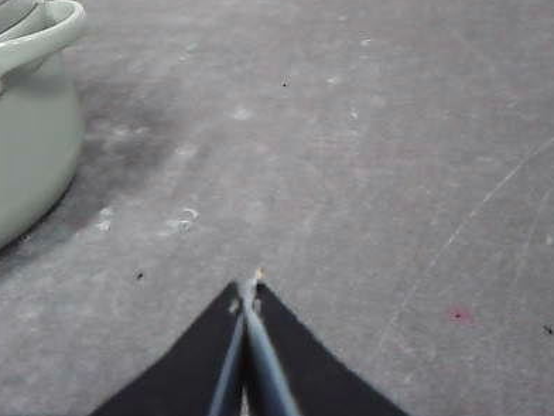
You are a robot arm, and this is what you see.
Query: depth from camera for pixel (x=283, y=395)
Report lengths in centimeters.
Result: 9 centimeters, roughly.
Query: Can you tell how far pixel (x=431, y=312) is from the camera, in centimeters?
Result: 30 centimeters or so.
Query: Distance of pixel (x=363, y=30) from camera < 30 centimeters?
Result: no
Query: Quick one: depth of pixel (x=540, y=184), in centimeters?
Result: Looks like 37 centimeters.
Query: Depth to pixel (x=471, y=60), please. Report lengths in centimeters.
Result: 52 centimeters from the camera.
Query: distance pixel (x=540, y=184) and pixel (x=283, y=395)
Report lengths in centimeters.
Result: 32 centimeters or so.
